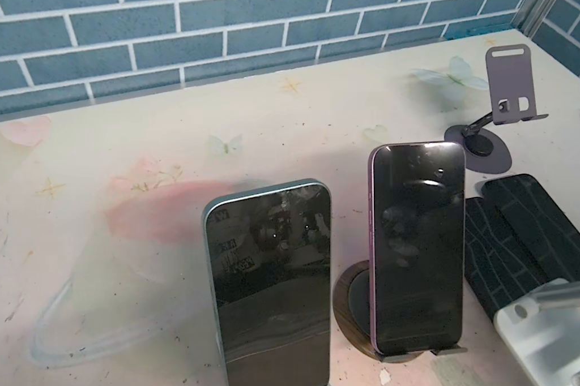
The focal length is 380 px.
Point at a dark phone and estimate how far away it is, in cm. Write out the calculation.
Position in the image: (417, 174)
Endpoints: (416, 143), (416, 351)
Span in pixels = 351 − 143 = 208 px
True span ≈ 14.4 cm
Distance from the camera = focal length × true span ÷ span in pixels = 380 × 14.4 ÷ 208 = 26.3 cm
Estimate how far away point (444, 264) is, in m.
0.279
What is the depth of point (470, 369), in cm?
32.5
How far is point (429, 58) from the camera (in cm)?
58.7
